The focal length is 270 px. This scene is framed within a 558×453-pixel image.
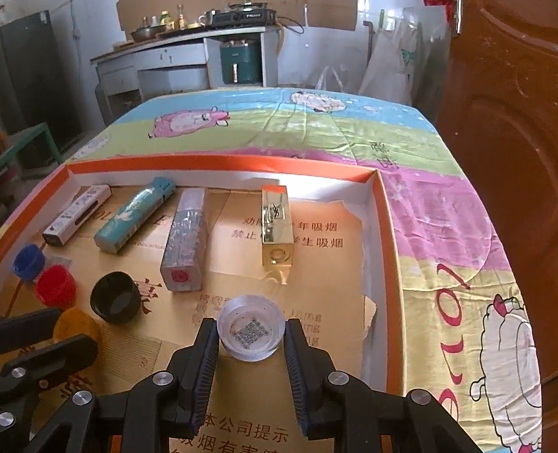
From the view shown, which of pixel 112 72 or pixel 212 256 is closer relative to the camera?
pixel 212 256

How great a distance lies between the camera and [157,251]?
0.169 metres

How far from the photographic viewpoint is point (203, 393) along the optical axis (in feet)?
0.242

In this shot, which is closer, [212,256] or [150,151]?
[212,256]

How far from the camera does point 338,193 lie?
201 mm

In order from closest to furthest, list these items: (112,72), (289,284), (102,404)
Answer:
1. (102,404)
2. (289,284)
3. (112,72)

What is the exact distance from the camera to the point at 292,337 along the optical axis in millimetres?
103

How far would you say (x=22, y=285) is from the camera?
0.140m

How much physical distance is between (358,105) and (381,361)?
40.3 centimetres

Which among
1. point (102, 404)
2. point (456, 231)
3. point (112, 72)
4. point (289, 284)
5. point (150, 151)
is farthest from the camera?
point (112, 72)

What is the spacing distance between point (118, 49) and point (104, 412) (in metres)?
2.008

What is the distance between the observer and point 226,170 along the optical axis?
20.8 cm

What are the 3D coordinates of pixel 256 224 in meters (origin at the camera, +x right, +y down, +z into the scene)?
(-0.016, -0.002, 0.190)

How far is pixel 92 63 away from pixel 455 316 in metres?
2.169

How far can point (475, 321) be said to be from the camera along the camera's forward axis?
13.5 centimetres

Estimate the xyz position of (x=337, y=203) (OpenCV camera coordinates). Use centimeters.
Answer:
(4.4, -1.7, 20.2)

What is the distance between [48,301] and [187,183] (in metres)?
0.144

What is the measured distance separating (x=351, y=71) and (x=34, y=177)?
239.4cm

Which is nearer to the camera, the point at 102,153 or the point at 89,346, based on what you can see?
the point at 89,346

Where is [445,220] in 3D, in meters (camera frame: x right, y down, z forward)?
(0.143, -0.009, 0.204)

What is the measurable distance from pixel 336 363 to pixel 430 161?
0.863ft

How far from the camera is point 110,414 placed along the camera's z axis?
54 millimetres

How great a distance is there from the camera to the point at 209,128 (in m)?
0.327
